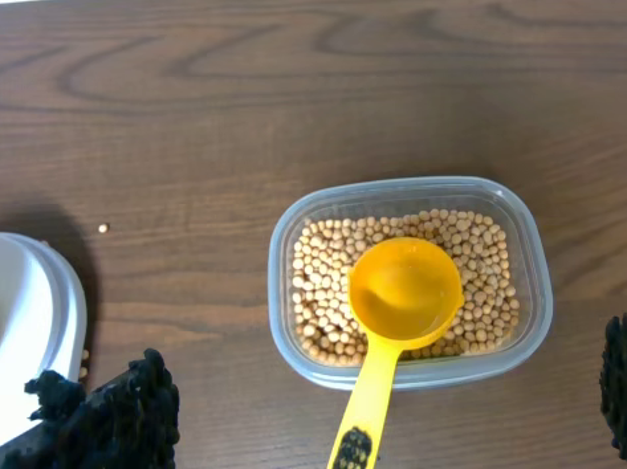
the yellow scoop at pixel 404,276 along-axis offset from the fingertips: 15.1 centimeters
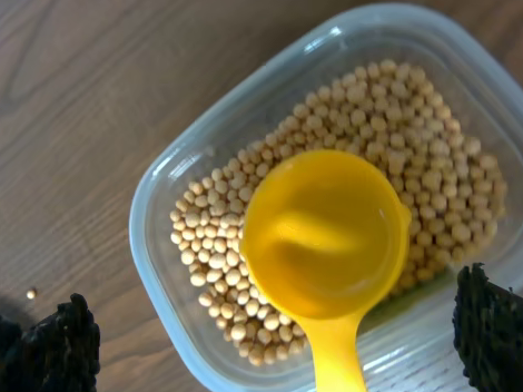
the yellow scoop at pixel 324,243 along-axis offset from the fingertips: 5.3 centimeters
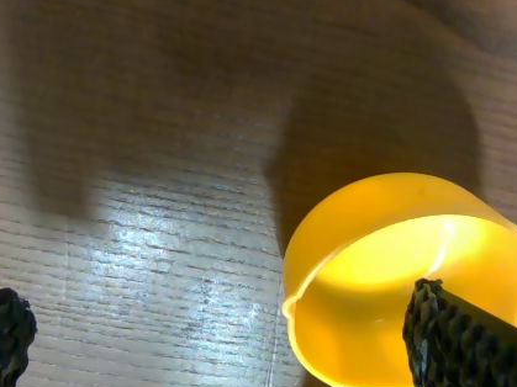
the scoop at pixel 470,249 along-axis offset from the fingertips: 2.6 centimeters
